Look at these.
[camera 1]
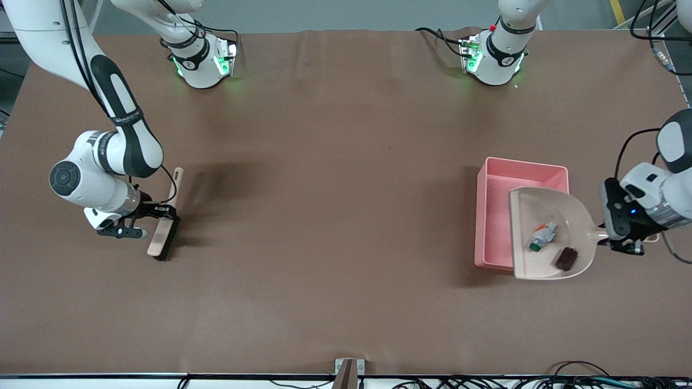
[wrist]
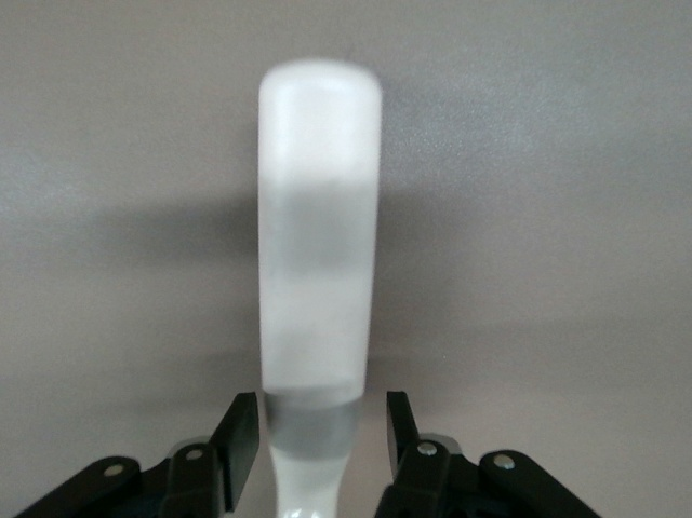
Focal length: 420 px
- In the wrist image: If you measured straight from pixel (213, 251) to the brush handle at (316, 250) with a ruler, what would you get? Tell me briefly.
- Roughly 80 mm in a straight line.
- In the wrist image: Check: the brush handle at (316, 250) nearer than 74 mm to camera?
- No
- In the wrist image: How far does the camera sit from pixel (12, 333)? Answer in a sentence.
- It's about 208 mm away.
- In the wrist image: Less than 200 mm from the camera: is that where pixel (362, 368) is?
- Yes
